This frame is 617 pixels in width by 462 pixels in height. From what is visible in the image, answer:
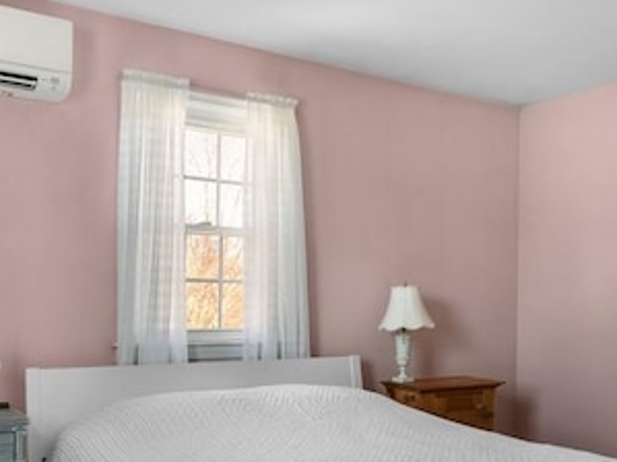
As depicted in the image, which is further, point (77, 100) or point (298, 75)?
point (298, 75)

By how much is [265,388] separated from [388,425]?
564 millimetres

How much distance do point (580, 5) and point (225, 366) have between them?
2089 mm

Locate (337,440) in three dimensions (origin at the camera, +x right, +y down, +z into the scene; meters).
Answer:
(0.10, 0.72, 2.44)

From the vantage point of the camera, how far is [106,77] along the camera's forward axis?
319 cm

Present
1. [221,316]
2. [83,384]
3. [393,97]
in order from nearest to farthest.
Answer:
[83,384], [221,316], [393,97]

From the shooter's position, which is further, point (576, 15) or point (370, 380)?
point (370, 380)

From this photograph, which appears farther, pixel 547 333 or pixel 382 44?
pixel 547 333

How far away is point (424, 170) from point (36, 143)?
200 centimetres

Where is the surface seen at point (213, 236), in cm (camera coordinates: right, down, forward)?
(-43, 3, 341)

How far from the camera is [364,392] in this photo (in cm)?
299

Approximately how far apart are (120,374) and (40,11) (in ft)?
4.87

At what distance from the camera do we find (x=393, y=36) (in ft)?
11.1

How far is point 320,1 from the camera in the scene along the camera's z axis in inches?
119

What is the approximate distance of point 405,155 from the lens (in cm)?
398

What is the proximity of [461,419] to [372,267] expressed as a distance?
90 centimetres

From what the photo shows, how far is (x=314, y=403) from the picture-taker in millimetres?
2821

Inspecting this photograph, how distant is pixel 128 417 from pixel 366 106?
210cm

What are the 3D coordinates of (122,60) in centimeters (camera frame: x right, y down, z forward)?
(-78, -71, 323)

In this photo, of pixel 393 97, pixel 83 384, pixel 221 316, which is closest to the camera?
pixel 83 384

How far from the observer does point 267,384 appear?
10.6 ft

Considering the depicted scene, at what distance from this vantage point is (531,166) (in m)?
4.37

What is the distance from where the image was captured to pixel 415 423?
2.64 metres
